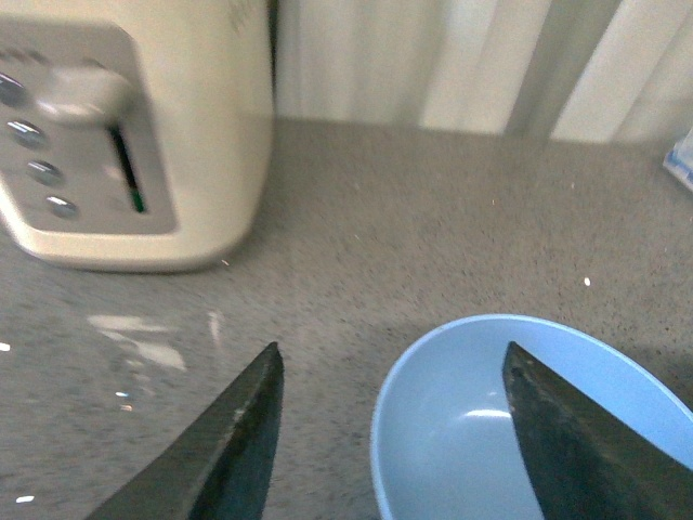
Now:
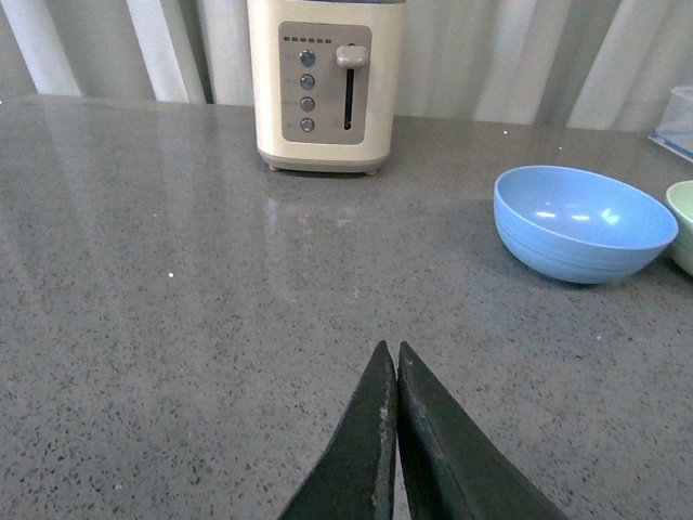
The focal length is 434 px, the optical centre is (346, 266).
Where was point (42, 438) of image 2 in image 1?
out of view
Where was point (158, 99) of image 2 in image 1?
hidden
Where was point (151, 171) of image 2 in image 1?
out of view
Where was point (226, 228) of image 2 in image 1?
out of view
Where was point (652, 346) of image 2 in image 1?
out of view
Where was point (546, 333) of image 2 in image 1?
out of view
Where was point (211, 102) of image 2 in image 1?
hidden
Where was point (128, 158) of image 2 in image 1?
out of view
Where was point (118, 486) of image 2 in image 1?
out of view
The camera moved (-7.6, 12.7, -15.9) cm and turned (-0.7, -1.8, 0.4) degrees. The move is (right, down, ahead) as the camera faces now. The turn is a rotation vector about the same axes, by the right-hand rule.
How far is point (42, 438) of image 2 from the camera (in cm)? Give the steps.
Same point in image 1: out of view, so can't triangulate
Depth ≈ 21.4 cm
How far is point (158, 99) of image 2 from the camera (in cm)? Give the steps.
Same point in image 1: hidden, so can't triangulate
Depth ≈ 70.6 cm
